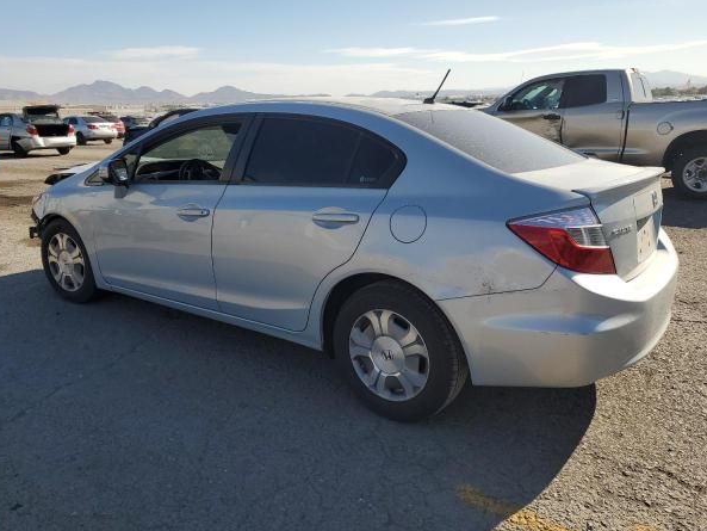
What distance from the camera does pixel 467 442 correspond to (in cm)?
302

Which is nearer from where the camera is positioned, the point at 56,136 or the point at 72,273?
the point at 72,273

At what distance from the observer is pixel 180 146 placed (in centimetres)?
427

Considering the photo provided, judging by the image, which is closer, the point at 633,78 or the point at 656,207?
the point at 656,207

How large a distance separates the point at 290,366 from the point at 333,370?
0.91ft

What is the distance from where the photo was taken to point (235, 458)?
2.89 m

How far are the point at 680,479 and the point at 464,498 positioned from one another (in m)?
0.96

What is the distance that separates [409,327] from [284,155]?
129 centimetres

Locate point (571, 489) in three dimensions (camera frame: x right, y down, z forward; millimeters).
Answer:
(936, 962, 2636)

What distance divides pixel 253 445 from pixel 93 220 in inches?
98.5

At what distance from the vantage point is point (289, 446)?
299 centimetres

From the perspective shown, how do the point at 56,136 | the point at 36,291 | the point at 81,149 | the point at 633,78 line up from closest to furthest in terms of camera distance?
the point at 36,291, the point at 633,78, the point at 56,136, the point at 81,149

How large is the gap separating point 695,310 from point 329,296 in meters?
3.02

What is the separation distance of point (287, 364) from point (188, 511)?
4.82 feet

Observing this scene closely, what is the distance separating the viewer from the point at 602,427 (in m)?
3.11

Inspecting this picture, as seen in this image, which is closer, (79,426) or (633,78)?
(79,426)

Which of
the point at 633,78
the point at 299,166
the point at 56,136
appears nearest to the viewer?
the point at 299,166

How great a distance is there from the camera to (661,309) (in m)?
3.00

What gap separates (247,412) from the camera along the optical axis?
3324 millimetres

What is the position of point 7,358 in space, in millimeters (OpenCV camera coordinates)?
(-2260, 608, 3995)

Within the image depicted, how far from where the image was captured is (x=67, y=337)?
4.34 metres

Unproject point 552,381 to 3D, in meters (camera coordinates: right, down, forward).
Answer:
(0.91, 0.53, 2.80)

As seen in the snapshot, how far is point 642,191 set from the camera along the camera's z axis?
3123mm
